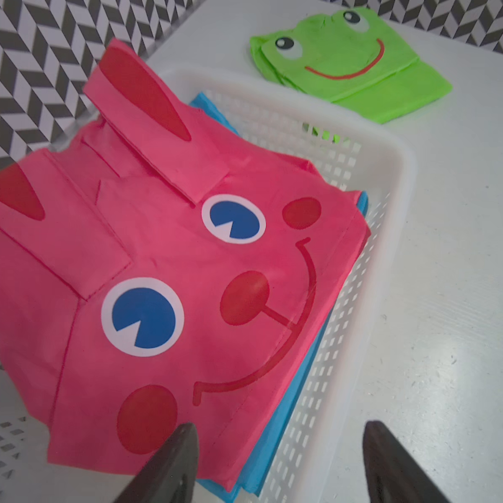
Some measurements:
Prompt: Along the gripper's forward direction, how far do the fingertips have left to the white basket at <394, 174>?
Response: Roughly 17.9 cm

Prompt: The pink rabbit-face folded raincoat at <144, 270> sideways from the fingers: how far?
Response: Left 7.4 cm

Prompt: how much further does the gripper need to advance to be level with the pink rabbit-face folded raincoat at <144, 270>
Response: Roughly 10.5 cm

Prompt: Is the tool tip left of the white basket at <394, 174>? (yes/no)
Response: Yes

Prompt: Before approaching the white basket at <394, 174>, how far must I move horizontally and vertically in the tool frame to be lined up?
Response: Right 11.8 cm, up 4.0 cm

